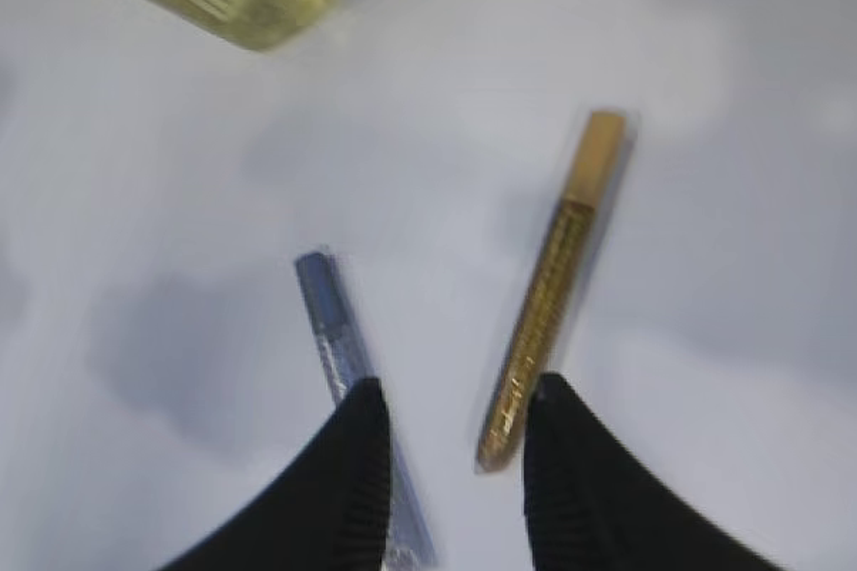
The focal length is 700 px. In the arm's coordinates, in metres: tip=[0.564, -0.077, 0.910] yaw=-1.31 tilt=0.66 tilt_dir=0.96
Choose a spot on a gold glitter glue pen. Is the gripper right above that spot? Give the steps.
Gold glitter glue pen: pixel (595, 165)
Where the gripper would land: (612, 346)
Offset right in the image ≈ -0.003 m
Offset up in the image ≈ 0.060 m
Image right, in the arm's axes = (cos(yaw), sin(yaw)) = (cos(-1.31), sin(-1.31)) = (0.258, -0.966)
Image up, in the arm's axes = (-sin(yaw), cos(yaw)) = (0.966, 0.258)
Move = offset right × image right + offset up × image up = -0.003 × (0.258, -0.966) + 0.060 × (0.966, 0.258) = (0.057, 0.018) m
Goal = tip + move = (0.564, -0.077) + (0.057, 0.018) = (0.621, -0.059) m
Distance to move = √(0.057² + 0.018²) = 0.060 m
Lined up (within 0.02 m)? 0.060 ≥ 0.02, so no
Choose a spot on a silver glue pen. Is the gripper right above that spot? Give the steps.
Silver glue pen: pixel (409, 557)
Where the gripper would land: (612, 346)
Offset right in the image ≈ -0.071 m
Offset up in the image ≈ -0.074 m
Image right, in the arm's axes = (cos(yaw), sin(yaw)) = (cos(-1.31), sin(-1.31)) = (0.258, -0.966)
Image up, in the arm's axes = (-sin(yaw), cos(yaw)) = (0.966, 0.258)
Move = offset right × image right + offset up × image up = -0.071 × (0.258, -0.966) + (-0.074) × (0.966, 0.258) = (-0.090, 0.049) m
Goal = tip + move = (0.564, -0.077) + (-0.090, 0.049) = (0.474, -0.028) m
Distance to move = √((-0.090)² + 0.049²) = 0.102 m
Lined up (within 0.02 m)? 0.102 ≥ 0.02, so no
